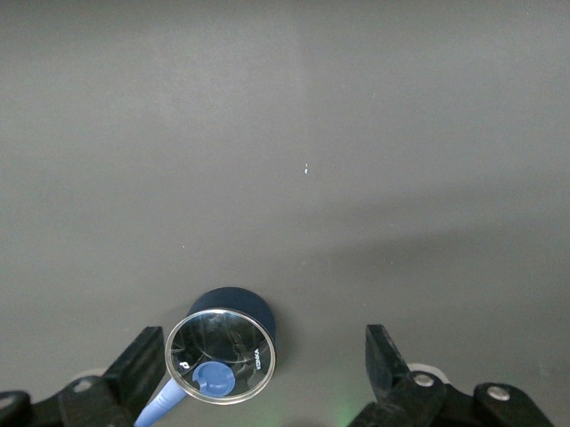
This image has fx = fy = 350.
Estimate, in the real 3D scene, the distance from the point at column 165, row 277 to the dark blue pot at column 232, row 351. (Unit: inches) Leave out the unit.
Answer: 7
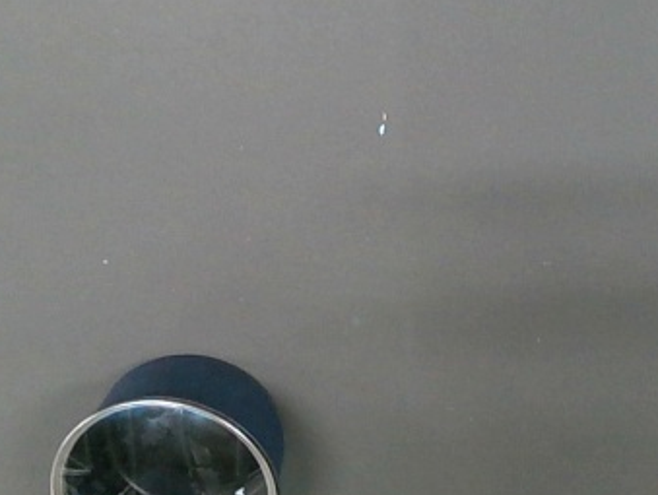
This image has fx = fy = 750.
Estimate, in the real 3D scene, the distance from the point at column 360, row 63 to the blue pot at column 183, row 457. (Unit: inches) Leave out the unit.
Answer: 12
